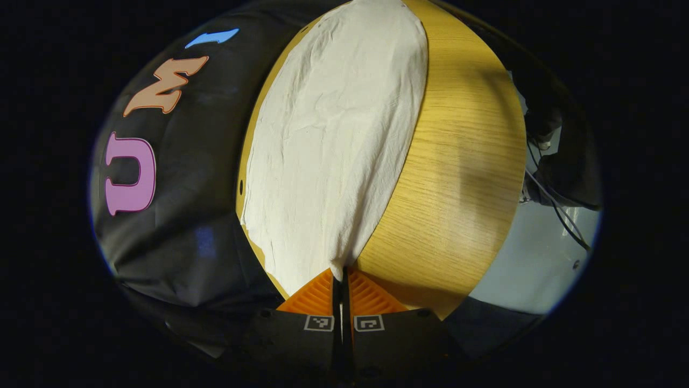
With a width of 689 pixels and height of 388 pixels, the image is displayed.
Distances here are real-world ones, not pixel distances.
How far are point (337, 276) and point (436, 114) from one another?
5.56 inches

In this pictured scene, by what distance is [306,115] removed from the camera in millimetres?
183

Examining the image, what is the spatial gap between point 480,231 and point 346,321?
0.09 m

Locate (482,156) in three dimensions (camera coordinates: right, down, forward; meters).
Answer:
(0.071, -0.024, 0.065)

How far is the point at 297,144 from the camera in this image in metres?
0.20

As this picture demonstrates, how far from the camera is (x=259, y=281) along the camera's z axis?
614 mm

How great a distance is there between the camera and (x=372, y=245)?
0.12m

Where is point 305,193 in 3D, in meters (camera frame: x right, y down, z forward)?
(-0.040, -0.004, 0.180)

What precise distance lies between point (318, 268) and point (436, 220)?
0.13 meters

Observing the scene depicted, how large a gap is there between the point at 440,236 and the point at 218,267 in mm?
748

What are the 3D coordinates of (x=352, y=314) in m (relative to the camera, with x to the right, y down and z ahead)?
(0.005, 0.071, 0.071)

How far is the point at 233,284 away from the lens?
525 millimetres

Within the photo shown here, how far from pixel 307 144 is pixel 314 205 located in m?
0.08

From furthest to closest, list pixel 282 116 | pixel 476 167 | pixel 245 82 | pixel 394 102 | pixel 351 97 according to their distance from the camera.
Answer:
pixel 245 82 > pixel 282 116 > pixel 351 97 > pixel 394 102 > pixel 476 167

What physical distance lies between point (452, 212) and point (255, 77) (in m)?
0.79

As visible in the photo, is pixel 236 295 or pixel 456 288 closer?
pixel 456 288

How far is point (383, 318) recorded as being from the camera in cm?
6.2

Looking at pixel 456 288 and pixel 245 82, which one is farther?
pixel 245 82

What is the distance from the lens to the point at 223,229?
1.779ft

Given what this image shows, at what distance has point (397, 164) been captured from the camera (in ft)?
0.34

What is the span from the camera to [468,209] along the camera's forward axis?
0.07 m

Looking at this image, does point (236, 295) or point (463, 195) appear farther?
point (236, 295)

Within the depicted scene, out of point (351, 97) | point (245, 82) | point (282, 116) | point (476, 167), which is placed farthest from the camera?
point (245, 82)
